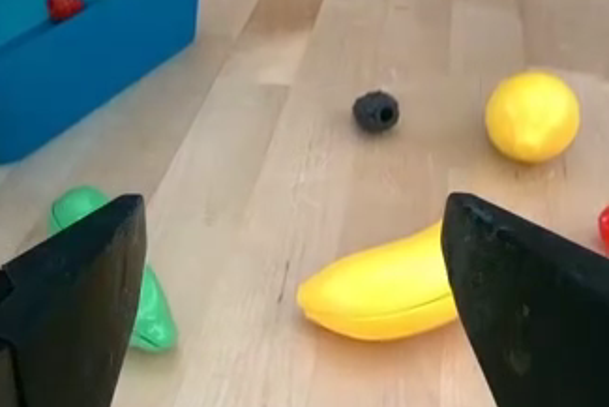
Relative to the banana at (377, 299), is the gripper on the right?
no
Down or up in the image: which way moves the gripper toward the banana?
down
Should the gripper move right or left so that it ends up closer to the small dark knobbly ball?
right
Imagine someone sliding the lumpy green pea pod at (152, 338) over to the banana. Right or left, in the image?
right
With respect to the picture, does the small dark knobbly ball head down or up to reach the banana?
down
